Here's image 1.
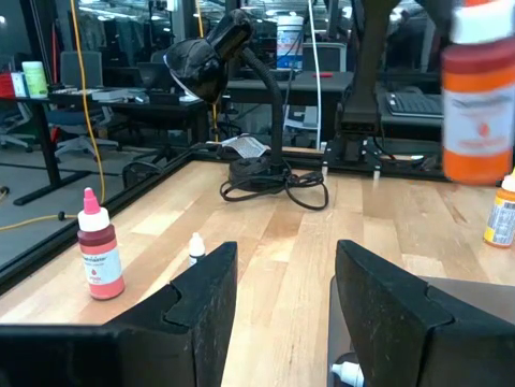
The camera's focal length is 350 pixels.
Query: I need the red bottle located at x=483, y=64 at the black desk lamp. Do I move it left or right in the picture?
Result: left
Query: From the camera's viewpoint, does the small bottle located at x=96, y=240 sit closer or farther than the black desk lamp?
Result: closer
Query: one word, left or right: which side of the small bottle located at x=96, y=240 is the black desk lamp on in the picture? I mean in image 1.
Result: right
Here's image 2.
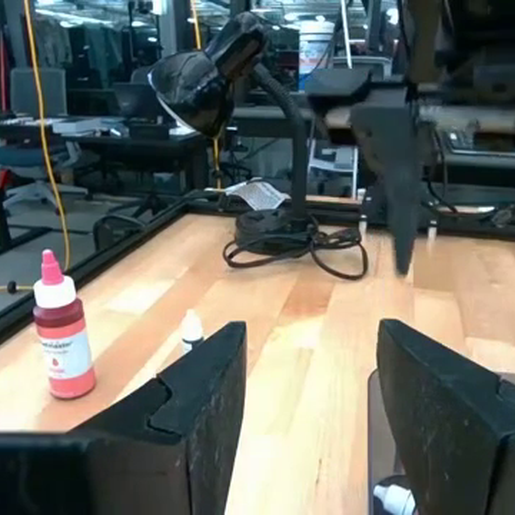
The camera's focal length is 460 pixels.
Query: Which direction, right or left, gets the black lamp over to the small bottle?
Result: left
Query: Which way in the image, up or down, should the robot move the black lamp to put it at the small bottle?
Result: down
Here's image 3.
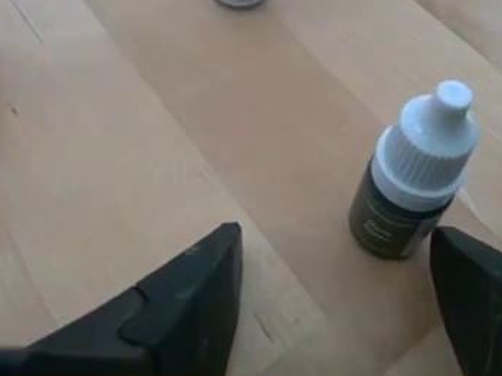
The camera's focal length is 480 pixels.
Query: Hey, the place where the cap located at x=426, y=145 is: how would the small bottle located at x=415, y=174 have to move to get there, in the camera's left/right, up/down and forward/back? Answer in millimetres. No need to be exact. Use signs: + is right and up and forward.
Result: [1, 5, -4]
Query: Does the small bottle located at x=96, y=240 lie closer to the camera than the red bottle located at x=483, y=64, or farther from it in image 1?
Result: farther
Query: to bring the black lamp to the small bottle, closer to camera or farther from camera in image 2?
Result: closer
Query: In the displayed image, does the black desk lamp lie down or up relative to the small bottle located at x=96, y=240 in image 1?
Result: up
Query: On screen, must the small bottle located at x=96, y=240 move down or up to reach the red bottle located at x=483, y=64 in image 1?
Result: up
